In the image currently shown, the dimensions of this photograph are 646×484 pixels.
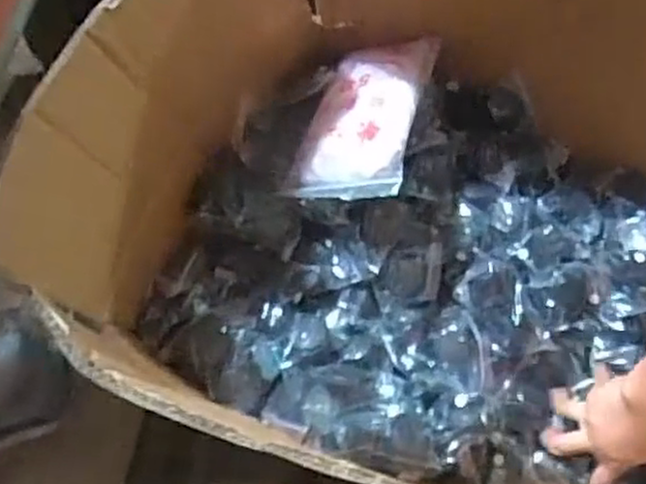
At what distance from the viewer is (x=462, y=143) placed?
30.08 inches

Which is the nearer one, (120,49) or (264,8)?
(120,49)

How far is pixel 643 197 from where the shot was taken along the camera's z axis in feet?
2.52

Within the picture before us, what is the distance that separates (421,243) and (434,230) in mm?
19

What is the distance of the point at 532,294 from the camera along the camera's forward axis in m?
0.74

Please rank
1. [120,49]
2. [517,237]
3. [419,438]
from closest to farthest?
[120,49] < [419,438] < [517,237]

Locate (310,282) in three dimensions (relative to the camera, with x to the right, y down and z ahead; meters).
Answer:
(-0.009, 0.039, 0.754)

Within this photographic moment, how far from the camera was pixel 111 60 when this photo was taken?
23.76 inches

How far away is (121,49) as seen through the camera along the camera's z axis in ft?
2.00

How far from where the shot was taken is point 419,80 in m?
0.72

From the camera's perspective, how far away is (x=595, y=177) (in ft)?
2.54

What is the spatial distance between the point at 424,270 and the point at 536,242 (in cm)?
12.2

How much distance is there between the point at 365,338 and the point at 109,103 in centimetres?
31.4

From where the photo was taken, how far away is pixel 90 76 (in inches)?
23.38

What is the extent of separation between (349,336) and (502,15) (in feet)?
1.14

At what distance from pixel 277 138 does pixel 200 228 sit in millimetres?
119

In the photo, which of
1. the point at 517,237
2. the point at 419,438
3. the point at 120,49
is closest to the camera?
the point at 120,49

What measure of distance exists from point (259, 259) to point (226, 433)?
1.147 feet

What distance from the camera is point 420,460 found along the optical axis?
0.69m

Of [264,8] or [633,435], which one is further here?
[264,8]

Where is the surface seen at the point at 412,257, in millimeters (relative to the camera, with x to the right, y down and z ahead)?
(92, 15, 741)

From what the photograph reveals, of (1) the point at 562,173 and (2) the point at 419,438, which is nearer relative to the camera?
(2) the point at 419,438

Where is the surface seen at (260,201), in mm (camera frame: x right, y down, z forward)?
(-57, -40, 734)
